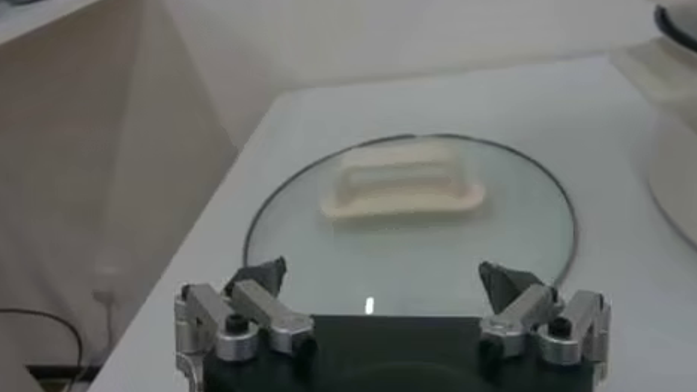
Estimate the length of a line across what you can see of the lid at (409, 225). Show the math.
Physical span ≈ 28.5 cm
Opposite edges: (252, 225), (577, 225)
Span in pixels = 577 − 252 = 325 px
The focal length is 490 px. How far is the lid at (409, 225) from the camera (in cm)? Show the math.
Distance = focal length × physical span / span in pixels = 490 × 28.5 / 325 = 43.0 cm
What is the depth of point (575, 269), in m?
0.354
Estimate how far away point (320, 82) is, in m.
0.743
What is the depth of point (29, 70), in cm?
81.3
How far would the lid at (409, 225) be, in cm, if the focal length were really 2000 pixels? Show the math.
Distance = focal length × physical span / span in pixels = 2000 × 28.5 / 325 = 175.4 cm
